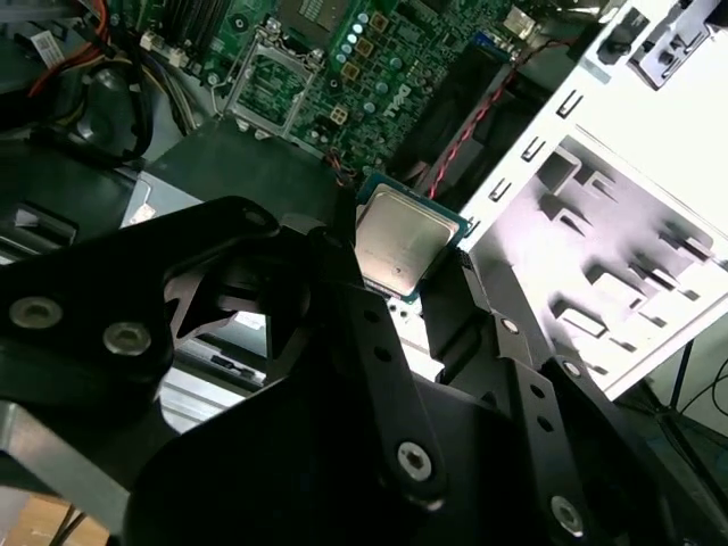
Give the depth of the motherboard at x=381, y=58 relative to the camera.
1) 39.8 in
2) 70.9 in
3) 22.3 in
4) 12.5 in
4
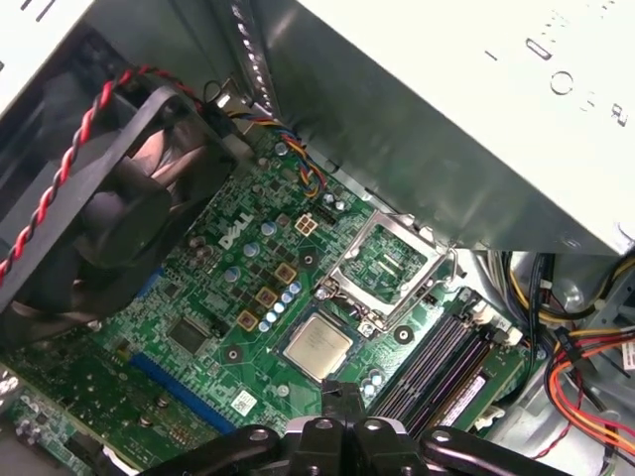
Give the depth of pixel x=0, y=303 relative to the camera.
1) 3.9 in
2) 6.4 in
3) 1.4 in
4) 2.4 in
1
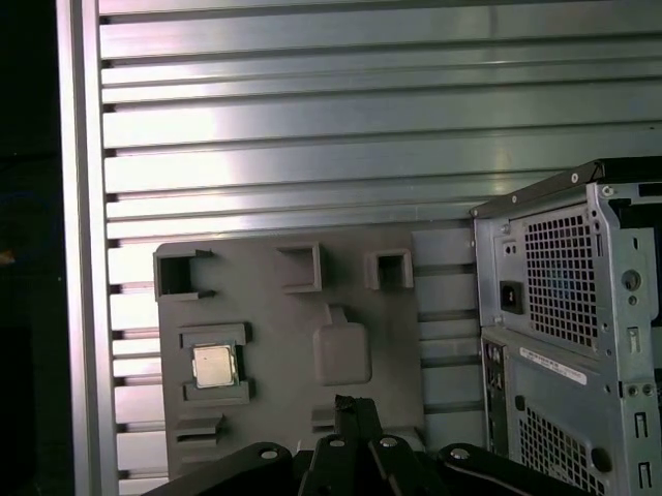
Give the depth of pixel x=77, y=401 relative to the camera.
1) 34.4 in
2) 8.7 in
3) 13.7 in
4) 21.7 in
3
